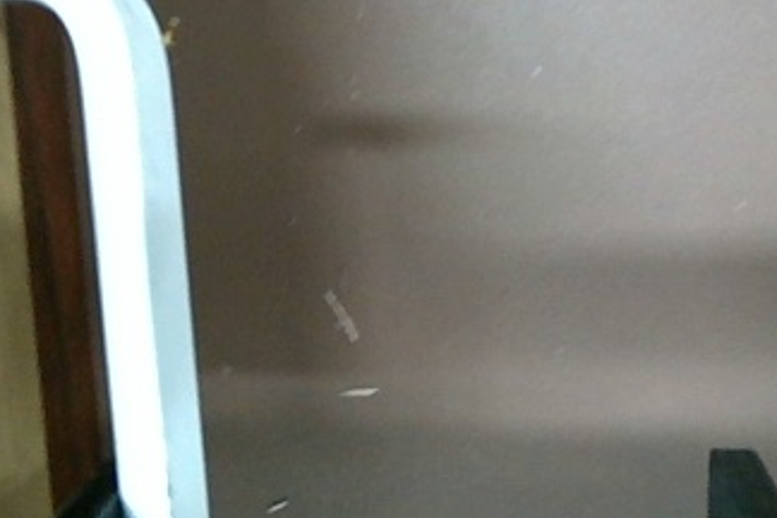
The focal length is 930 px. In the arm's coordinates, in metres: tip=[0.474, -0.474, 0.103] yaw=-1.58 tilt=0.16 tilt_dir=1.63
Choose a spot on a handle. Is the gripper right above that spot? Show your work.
Handle: pixel (152, 257)
Spot straight below the gripper: (520, 299)
Offset right in the picture: about -0.028 m
Offset up in the picture: about 0.049 m
Picture right, in the arm's axes = (cos(yaw), sin(yaw)) = (cos(-1.58), sin(-1.58)) = (-0.009, -1.000)
Picture up, in the arm's axes = (-sin(yaw), cos(yaw)) = (1.000, -0.009)
Move = offset right * picture right + offset up * picture up = -0.028 * (-0.009, -1.000) + 0.049 * (1.000, -0.009) = (0.049, 0.028) m
New position = tip + move = (0.474, -0.474) + (0.049, 0.028) = (0.523, -0.446) m
Length of the move = sqrt(0.049^2 + 0.028^2) = 0.056 m
Lined up (within 0.02 m)? 0.056 >= 0.02, so no
